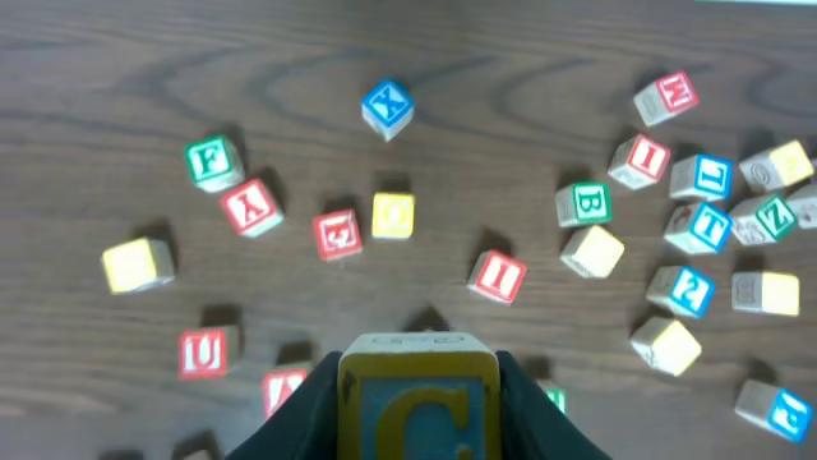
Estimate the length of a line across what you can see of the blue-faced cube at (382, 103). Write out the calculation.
Real size ~ 3.5 cm
Endpoints: (371, 92), (404, 126)
Size in the image = sqrt((404 - 371)**2 + (126 - 92)**2) = 47 px
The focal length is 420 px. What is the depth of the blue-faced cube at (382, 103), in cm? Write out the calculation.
Depth = focal length * real size / size in the image = 420 * 3.5 / 47 = 31.3 cm
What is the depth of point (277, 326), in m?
0.319
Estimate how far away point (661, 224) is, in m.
0.356
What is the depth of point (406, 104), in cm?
31.8
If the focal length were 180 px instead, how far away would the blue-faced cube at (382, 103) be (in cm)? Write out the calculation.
Depth = focal length * real size / size in the image = 180 * 3.5 / 47 = 13.4 cm
